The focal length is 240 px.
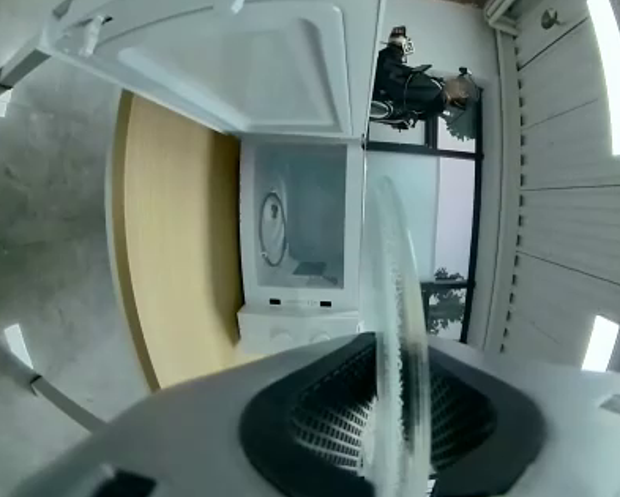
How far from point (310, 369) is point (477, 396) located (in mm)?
56

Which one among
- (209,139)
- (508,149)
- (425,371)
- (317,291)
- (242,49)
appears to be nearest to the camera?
(425,371)

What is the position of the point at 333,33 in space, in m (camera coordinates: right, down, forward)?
(0.007, -0.134, 0.117)

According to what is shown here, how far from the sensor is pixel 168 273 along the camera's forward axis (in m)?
0.302

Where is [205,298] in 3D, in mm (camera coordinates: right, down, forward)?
(-171, 83, 393)

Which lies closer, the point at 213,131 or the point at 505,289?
the point at 213,131

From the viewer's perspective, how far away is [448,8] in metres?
1.936

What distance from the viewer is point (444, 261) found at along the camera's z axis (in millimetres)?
2834

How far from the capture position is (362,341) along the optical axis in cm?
10.1

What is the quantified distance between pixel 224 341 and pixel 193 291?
15.0 centimetres

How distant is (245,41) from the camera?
0.138 m

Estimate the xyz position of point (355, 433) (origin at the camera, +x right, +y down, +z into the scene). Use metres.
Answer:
(0.016, 0.083, 0.093)

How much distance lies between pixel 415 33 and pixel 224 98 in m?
3.504

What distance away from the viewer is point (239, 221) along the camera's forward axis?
48.3 cm

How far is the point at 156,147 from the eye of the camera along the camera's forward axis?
0.825ft

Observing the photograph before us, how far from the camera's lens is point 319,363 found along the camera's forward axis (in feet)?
0.282

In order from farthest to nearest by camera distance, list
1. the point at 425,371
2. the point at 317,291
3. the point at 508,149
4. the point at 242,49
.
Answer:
the point at 508,149, the point at 317,291, the point at 242,49, the point at 425,371

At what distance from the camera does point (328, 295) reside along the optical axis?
464mm

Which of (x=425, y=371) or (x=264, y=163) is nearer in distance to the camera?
(x=425, y=371)

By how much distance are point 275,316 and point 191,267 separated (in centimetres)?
17.8

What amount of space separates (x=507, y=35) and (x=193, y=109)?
13.299 feet

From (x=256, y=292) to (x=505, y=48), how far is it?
3949mm
